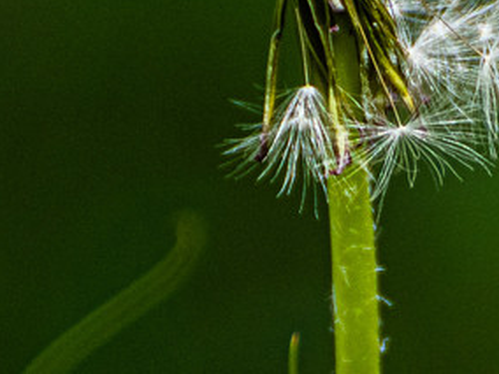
Q1. Tell me how wide the white feathery seed at [290, 144] is. Use cm. Leave out the unit.
A1. 1.1

